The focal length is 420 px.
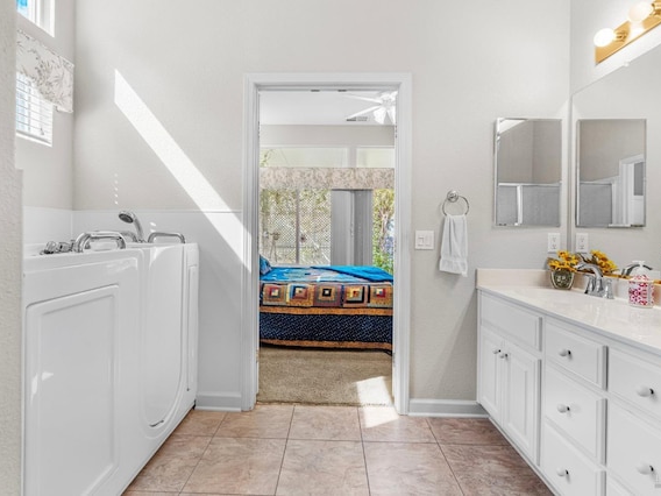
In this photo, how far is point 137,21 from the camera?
8.39 feet

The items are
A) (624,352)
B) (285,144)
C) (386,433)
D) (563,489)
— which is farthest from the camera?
(285,144)

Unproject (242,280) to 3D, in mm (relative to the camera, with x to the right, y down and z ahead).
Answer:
(-541, 197, 2587)

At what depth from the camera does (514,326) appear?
6.71ft

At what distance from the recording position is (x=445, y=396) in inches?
102

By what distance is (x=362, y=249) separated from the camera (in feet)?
22.0

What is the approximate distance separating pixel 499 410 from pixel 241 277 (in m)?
1.61

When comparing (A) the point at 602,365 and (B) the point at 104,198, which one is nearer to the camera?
(A) the point at 602,365

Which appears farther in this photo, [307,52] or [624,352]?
[307,52]

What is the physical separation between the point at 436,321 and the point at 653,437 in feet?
4.65

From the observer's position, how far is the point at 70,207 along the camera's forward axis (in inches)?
103

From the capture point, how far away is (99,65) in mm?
2580

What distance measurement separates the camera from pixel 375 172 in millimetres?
6395

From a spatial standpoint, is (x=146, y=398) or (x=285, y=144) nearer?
(x=146, y=398)

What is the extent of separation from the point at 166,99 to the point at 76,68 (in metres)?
0.60

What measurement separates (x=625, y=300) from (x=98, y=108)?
3107 millimetres

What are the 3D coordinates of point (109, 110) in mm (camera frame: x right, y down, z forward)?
(-1364, -852, 2589)

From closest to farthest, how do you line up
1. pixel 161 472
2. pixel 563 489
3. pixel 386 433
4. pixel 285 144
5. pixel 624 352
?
pixel 624 352 < pixel 563 489 < pixel 161 472 < pixel 386 433 < pixel 285 144

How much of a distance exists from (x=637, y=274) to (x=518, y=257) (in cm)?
68

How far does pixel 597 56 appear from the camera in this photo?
2.33m

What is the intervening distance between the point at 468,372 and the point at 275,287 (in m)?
1.95

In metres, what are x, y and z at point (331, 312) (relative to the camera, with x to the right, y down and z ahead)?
(0.00, 0.58, 3.82)

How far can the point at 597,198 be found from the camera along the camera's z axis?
2.34 m
